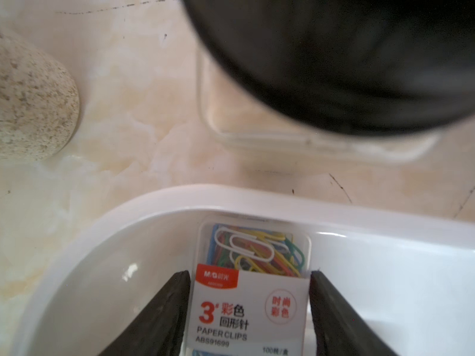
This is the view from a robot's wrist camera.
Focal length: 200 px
gap between jaw tips and the white rounded plastic storage box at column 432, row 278? 0.094 m.
